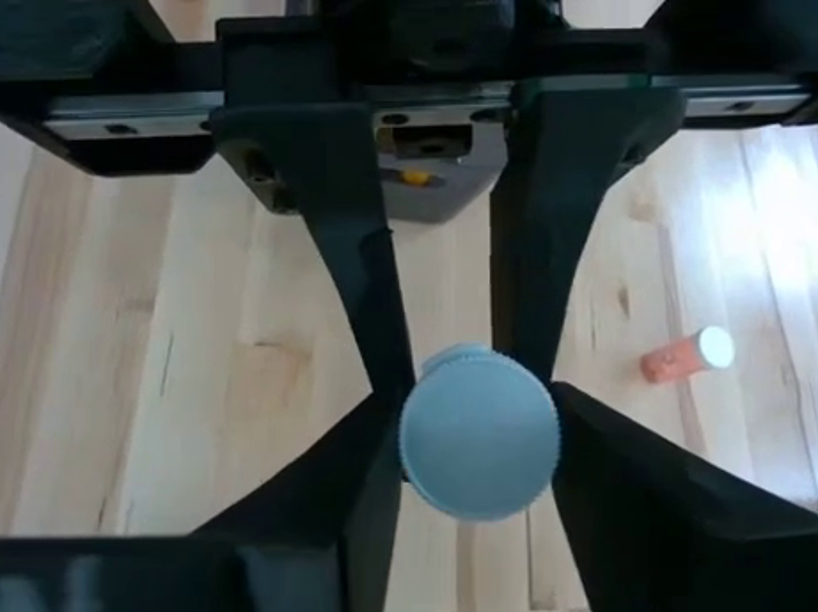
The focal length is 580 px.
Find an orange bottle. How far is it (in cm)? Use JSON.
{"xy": [682, 360], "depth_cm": 36.2}
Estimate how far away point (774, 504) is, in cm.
6.4
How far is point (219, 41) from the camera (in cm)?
11.1
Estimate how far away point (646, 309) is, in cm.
41.6
